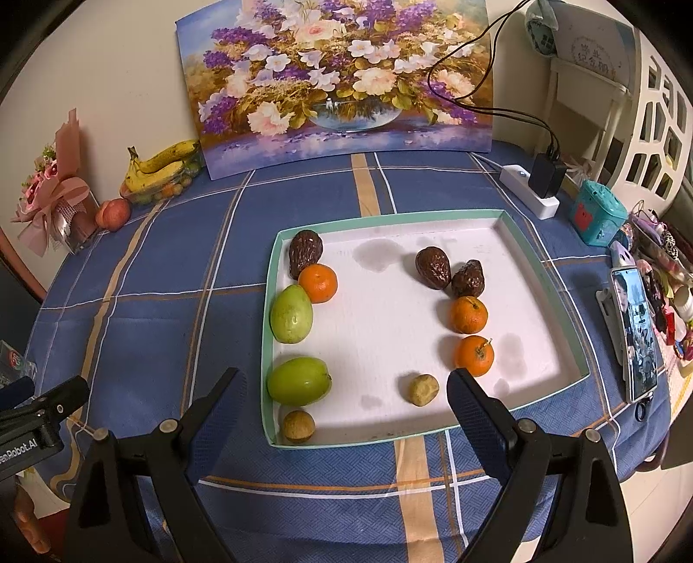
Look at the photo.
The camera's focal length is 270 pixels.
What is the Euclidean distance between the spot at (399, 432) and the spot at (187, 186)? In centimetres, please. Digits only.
59.4
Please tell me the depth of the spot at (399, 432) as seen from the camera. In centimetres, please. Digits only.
19.2
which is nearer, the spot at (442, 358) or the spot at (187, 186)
spot at (442, 358)
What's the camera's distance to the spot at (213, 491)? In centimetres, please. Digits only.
16.6
